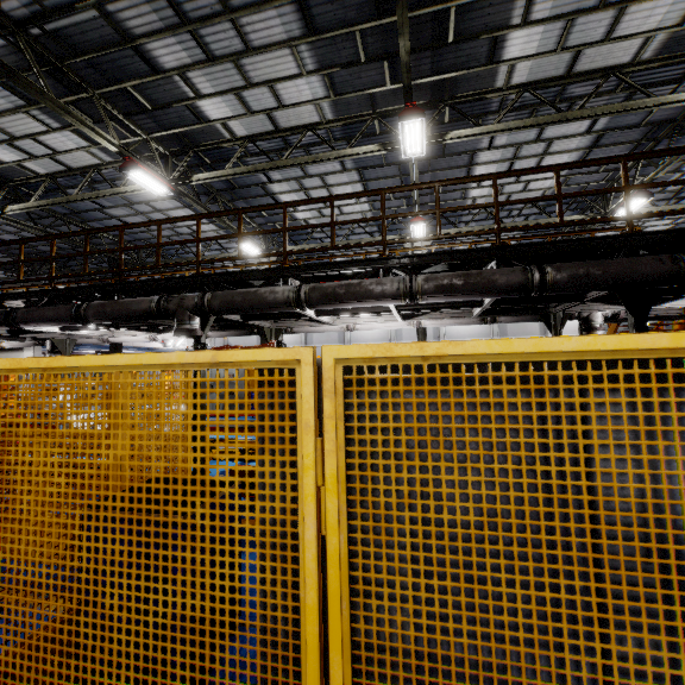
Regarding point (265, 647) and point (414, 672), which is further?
point (265, 647)

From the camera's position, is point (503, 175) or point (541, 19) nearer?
point (503, 175)

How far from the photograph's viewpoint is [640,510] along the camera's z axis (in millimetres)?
1498

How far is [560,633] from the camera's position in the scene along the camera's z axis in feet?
5.03

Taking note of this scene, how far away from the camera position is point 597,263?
19.6ft

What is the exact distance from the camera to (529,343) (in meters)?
1.49

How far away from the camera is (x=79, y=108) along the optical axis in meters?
9.68

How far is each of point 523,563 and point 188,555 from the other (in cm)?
144

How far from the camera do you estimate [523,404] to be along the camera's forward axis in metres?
1.60

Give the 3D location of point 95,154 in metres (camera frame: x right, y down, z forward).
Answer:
(-7.98, -6.10, 11.81)

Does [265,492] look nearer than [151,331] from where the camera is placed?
Yes

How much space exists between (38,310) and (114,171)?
7.20 meters

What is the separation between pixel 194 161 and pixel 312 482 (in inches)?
539

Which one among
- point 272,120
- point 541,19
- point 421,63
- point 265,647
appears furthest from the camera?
point 272,120

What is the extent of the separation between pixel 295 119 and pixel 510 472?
456 inches

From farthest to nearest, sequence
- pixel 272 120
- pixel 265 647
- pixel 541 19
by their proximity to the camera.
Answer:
1. pixel 272 120
2. pixel 541 19
3. pixel 265 647

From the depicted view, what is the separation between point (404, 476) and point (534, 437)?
52 cm

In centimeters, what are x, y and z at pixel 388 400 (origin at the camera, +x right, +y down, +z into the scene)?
(19, 24, 162)

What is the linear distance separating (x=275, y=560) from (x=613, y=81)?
13.2 metres

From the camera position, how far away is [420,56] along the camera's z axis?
8.61 m

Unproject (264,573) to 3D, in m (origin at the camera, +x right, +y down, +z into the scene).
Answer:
(-0.37, 1.08, 1.79)

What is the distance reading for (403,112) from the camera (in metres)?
8.54

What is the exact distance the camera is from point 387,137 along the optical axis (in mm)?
11678
